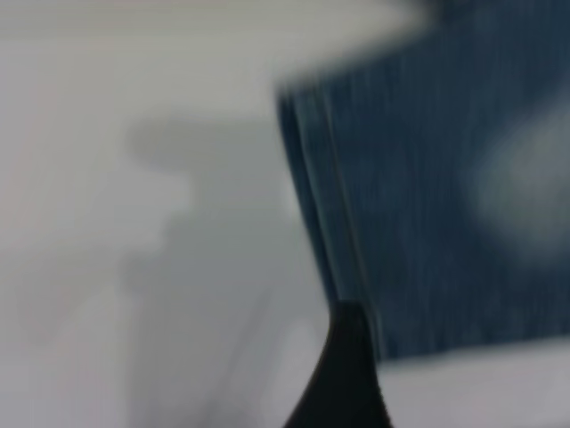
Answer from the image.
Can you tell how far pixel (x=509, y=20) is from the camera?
325 mm

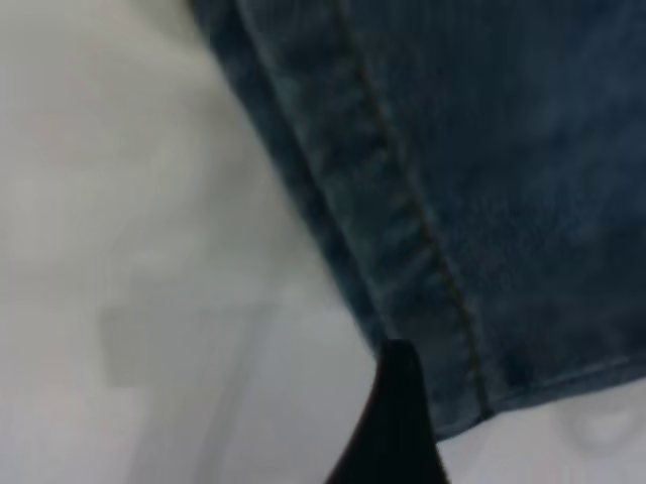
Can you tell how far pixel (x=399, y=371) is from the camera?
110 mm

